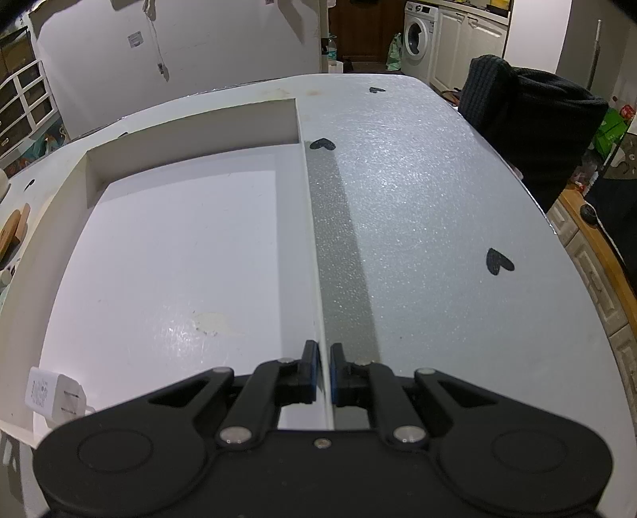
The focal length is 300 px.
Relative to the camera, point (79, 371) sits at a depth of 15.9 centimeters.
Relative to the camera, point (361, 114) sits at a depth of 34.1 centimeters.
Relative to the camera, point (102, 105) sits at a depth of 80.4 centimeters.
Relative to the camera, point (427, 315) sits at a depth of 18.6 centimeters.
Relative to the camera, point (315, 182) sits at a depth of 26.3 centimeters.
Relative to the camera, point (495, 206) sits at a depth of 24.5 centimeters.
